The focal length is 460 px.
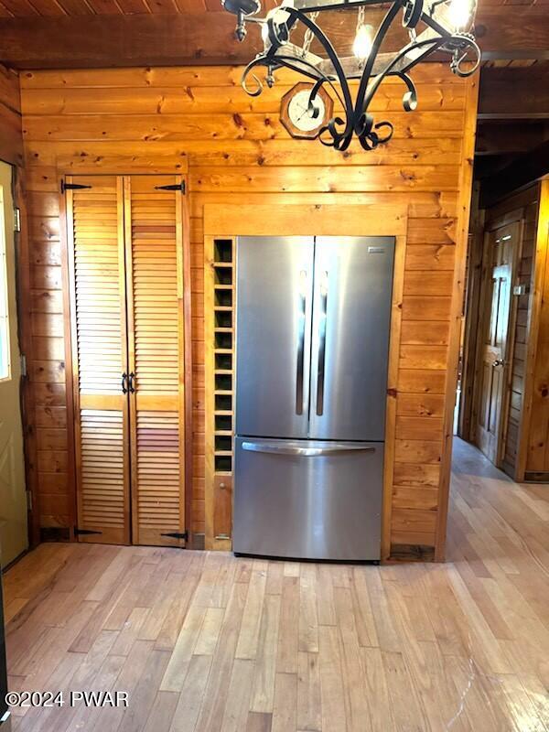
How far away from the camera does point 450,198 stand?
243 cm

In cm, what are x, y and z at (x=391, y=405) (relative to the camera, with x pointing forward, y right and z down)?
(255, 65, 22)

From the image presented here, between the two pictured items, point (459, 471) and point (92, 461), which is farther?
point (459, 471)

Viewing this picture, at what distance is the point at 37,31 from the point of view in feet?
7.70

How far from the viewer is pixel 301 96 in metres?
2.27

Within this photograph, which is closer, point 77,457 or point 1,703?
point 1,703

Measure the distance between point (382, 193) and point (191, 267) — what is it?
1.12 meters

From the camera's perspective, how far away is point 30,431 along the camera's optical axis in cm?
272

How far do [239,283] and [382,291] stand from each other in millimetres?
770

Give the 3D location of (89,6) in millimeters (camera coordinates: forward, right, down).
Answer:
(2266, -922, -1787)

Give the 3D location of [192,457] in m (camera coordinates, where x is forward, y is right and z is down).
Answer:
(2.71, -0.49, 0.54)

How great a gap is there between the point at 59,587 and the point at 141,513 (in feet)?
1.82

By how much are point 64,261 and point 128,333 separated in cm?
54

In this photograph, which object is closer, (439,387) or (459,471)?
(439,387)

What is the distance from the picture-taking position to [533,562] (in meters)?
2.70

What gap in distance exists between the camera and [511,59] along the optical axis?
2.31 meters

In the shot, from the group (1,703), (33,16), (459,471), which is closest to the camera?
(1,703)

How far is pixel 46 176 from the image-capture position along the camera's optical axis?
259cm

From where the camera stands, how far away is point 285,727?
1.61 meters

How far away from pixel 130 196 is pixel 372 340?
5.10 feet

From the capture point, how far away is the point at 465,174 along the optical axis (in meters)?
2.40

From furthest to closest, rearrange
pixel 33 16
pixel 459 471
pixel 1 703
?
pixel 459 471, pixel 33 16, pixel 1 703

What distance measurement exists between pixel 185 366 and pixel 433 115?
1902mm
